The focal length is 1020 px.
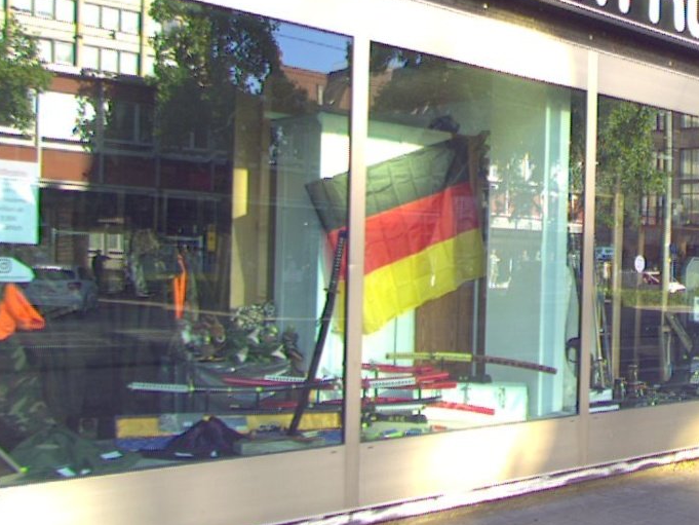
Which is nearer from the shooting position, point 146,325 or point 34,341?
point 34,341

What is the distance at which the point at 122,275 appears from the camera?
6143 millimetres

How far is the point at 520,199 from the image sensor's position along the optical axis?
6.29 meters

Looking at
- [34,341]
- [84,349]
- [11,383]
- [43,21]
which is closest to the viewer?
[11,383]

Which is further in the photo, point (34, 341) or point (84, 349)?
point (84, 349)

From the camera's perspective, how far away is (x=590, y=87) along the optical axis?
6.01 metres

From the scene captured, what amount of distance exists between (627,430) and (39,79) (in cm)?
825

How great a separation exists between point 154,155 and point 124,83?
6.14 ft

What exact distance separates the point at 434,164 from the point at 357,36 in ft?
5.38

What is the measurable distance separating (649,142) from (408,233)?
4.04m

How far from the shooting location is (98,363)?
5965 millimetres

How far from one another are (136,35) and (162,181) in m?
1.60

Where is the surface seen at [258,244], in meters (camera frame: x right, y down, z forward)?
(-0.53, -0.10, 6.29)

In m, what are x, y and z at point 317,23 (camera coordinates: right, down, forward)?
(-0.14, -1.08, 4.89)

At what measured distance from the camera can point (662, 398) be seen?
270 inches

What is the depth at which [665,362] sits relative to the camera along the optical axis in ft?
26.0

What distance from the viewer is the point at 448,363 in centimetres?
657

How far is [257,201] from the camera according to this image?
6328 mm

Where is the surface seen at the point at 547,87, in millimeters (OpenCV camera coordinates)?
(1219, -1035, 6178)

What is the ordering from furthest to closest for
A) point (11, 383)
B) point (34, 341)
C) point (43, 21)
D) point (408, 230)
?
point (43, 21) → point (408, 230) → point (34, 341) → point (11, 383)

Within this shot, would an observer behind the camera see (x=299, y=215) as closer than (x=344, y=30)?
No

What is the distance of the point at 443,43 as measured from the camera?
5290mm

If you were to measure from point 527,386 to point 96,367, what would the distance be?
248 cm
